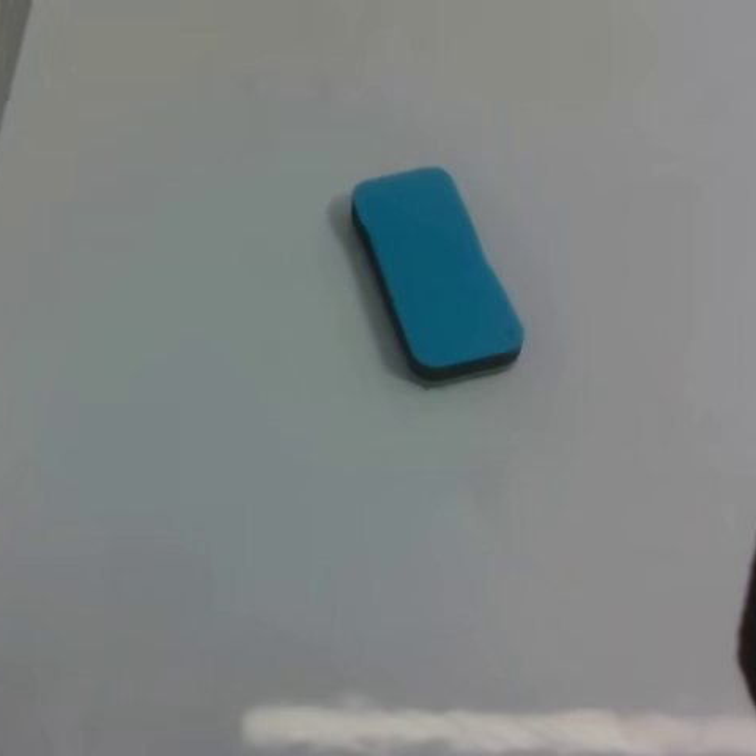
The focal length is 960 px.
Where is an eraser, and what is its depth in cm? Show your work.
Pixel: (435, 273)
Edge pixels: (382, 295), (485, 254)
Size in pixels = √((485 − 382)² + (295 − 254)²) = 111 px
Physical size ≈ 5.0 cm
Depth = focal length × physical size ÷ size in pixels = 960 × 5.0 ÷ 111 = 43.2 cm
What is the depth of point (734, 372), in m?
0.41
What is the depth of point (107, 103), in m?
0.49
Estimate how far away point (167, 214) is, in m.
0.45
